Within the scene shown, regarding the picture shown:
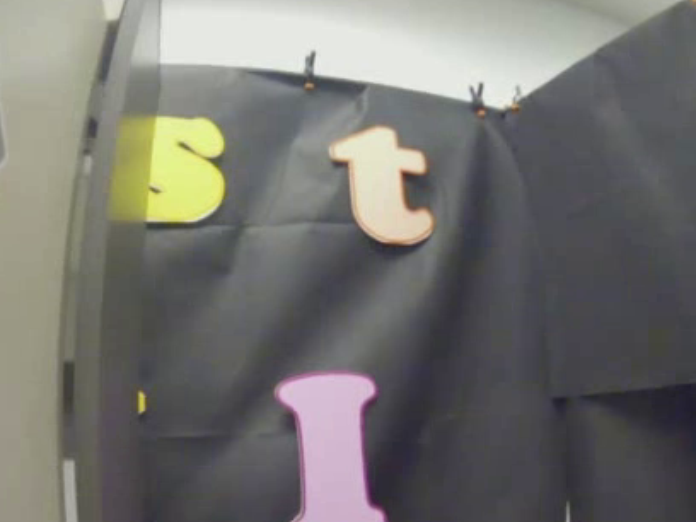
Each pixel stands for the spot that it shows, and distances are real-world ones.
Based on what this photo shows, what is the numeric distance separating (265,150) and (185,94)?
0.711 ft

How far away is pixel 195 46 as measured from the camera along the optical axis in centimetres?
110.3

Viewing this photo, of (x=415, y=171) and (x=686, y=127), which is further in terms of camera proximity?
(x=415, y=171)

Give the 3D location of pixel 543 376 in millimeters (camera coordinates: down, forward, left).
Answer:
(216, 923, -357)

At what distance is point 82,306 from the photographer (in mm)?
286

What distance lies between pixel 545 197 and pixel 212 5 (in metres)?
0.898

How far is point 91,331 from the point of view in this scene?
0.933 ft

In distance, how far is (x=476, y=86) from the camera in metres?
1.224

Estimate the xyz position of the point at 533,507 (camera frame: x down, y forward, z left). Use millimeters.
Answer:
(465, 833, -343)

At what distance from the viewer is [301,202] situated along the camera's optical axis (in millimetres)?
975

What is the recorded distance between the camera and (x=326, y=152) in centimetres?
103.8

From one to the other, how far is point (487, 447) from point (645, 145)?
0.645 metres

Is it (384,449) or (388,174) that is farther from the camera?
(388,174)

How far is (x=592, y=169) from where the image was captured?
91.3 centimetres

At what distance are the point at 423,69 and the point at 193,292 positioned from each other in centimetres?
80.1

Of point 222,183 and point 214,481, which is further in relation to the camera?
point 222,183

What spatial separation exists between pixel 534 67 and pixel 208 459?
1.302 meters

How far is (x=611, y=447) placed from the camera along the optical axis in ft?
2.583

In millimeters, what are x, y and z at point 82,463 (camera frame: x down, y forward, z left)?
(122, 256, 146)

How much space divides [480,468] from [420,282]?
37.5 cm

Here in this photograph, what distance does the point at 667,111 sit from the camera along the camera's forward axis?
76.5 centimetres
